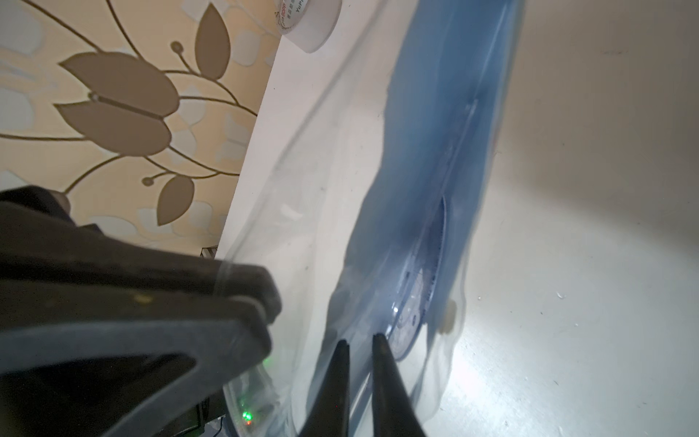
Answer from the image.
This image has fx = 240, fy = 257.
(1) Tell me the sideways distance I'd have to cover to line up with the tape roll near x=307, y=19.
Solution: 69 millimetres to the left
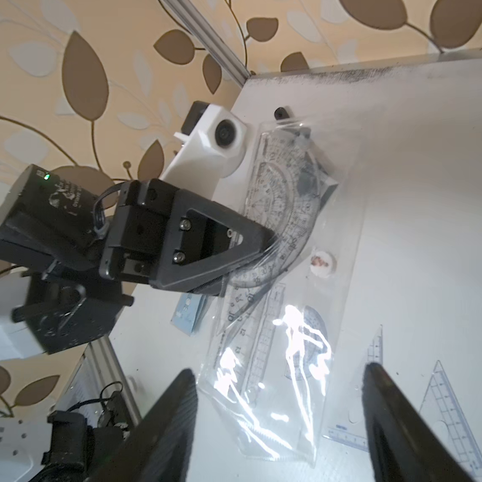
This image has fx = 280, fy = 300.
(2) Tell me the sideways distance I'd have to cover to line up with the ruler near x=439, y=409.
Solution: 156 millimetres to the right
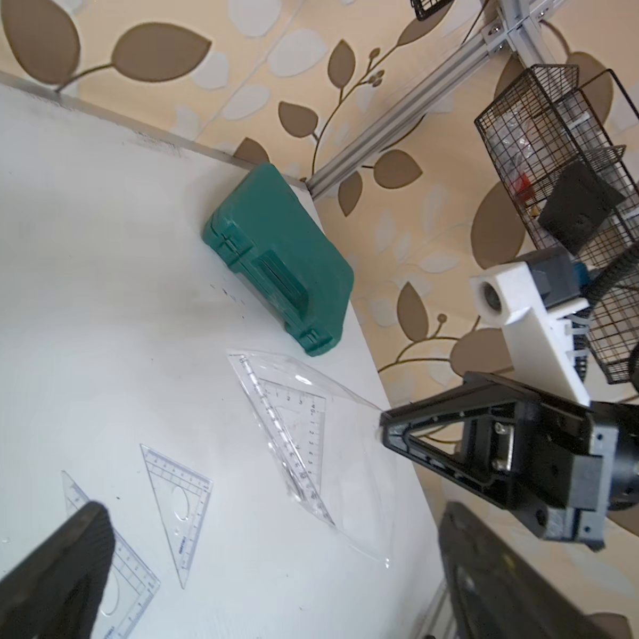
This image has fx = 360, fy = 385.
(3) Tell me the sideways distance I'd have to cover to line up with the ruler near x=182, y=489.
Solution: 86 millimetres to the left
